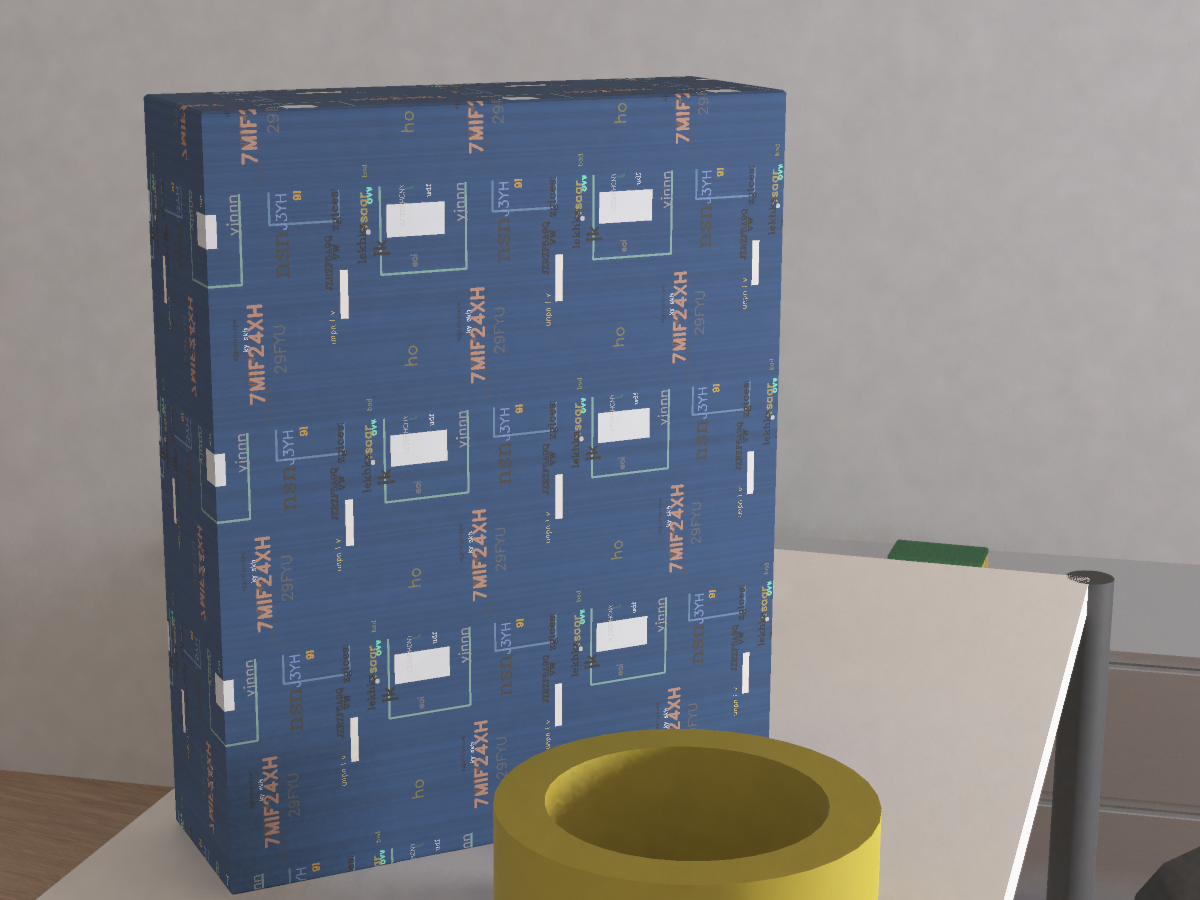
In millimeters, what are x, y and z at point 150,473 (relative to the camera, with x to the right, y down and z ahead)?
(-728, 38, 3520)

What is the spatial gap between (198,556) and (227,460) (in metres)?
0.039

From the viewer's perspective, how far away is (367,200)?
0.601 m

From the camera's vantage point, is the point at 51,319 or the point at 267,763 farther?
the point at 51,319

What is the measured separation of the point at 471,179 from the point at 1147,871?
66.54 inches

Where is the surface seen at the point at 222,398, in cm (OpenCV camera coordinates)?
(-10.3, -1.4, 59.5)

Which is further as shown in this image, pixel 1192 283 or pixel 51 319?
pixel 51 319

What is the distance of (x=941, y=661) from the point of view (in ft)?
2.719

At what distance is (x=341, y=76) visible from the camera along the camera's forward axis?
10.787 ft

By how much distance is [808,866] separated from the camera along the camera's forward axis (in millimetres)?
540

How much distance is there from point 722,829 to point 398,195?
20.2 centimetres

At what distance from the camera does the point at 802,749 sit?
2.017 ft

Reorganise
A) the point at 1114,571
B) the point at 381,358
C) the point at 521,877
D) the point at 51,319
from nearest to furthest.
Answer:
the point at 521,877
the point at 381,358
the point at 1114,571
the point at 51,319

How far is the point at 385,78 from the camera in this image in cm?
327.3

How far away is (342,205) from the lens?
0.598 m

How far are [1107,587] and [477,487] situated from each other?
38.7 centimetres

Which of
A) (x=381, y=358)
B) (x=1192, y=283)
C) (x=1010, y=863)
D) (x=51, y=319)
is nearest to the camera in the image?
(x=381, y=358)

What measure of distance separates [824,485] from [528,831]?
2.734m

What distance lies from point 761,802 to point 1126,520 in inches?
105.00

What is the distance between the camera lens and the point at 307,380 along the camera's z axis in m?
0.605

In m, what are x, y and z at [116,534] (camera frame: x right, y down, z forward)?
(-0.792, 0.138, 3.560)

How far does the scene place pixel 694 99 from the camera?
63.9 cm
